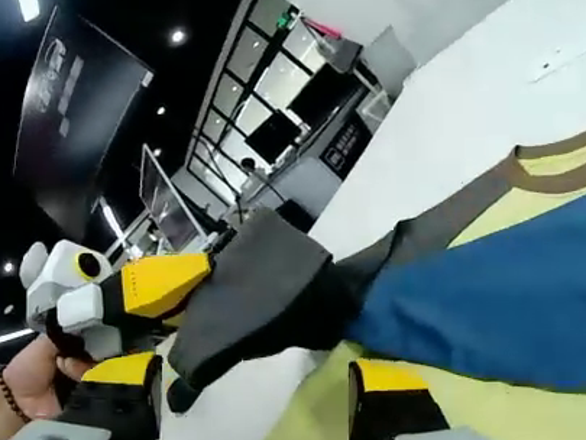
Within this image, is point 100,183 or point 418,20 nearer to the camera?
point 100,183

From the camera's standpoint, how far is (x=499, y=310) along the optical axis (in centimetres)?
14.4

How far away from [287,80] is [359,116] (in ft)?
6.195

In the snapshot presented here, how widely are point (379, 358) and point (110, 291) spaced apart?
7.28 inches

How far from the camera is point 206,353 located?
0.117 meters

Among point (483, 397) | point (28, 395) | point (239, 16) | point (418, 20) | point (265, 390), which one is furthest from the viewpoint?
point (239, 16)

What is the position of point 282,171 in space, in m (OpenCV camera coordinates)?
(-0.076, -0.381, 2.390)

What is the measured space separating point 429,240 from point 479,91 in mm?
301

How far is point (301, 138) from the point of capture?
2988 millimetres

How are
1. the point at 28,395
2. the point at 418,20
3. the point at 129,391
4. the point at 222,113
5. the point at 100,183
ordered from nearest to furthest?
the point at 129,391 → the point at 28,395 → the point at 100,183 → the point at 418,20 → the point at 222,113

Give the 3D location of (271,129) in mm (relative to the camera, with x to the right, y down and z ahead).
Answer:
(-199, -890, 2911)

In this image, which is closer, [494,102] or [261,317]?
[261,317]

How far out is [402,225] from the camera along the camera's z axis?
0.309m

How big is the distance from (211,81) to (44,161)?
4.196 m

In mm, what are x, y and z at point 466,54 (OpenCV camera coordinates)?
(428, -386, 562)

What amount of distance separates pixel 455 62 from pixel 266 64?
3.638m

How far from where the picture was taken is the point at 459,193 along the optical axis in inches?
10.53

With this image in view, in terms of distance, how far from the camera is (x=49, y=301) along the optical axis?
0.513 ft

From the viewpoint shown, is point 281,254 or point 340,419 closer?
point 281,254

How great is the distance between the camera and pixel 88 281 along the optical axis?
19.6cm

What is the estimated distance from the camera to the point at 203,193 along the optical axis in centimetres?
591.5

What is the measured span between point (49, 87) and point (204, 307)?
2.424ft

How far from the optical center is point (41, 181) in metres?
0.660
